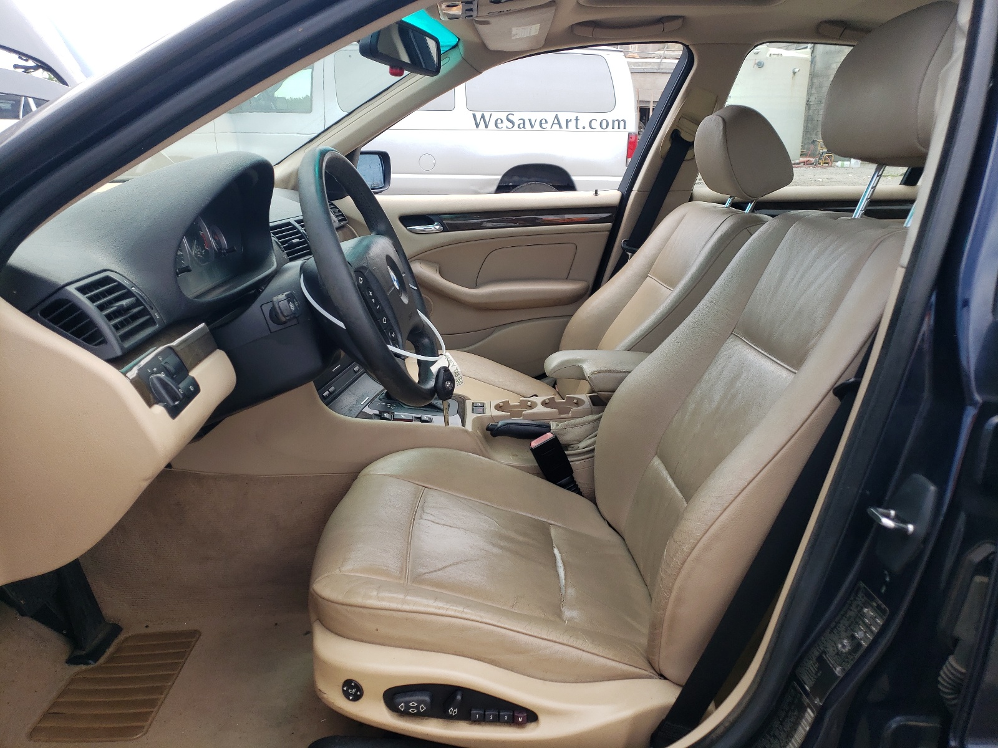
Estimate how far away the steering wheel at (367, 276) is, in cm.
105.7
